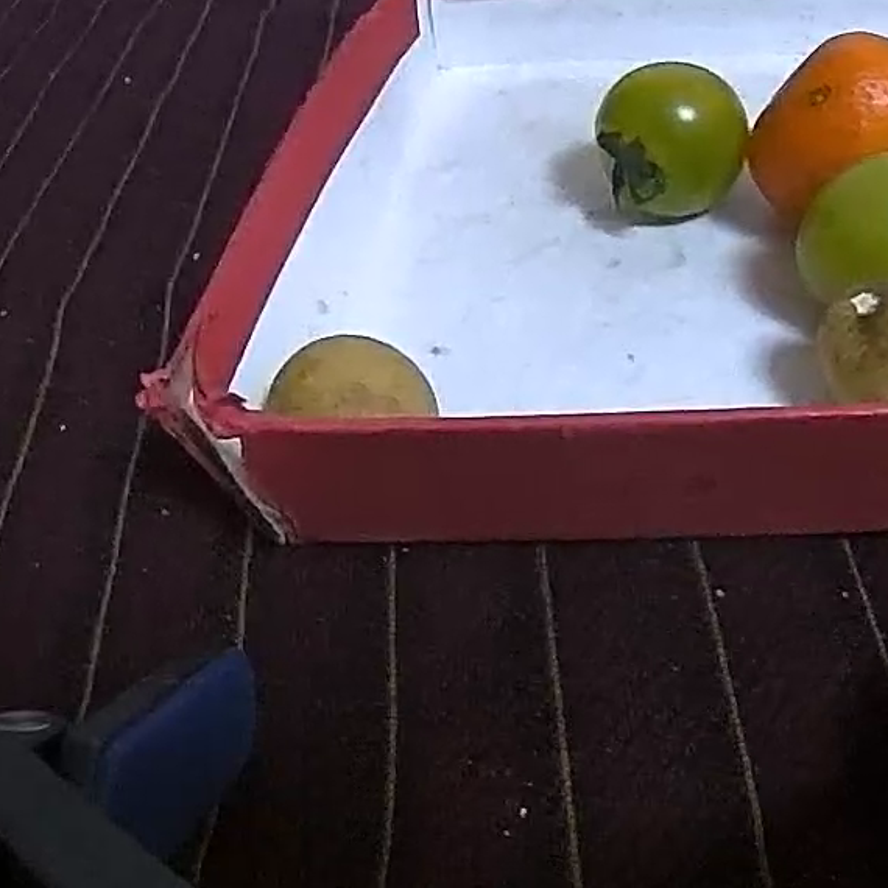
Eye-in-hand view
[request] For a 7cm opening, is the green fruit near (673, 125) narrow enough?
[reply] Yes
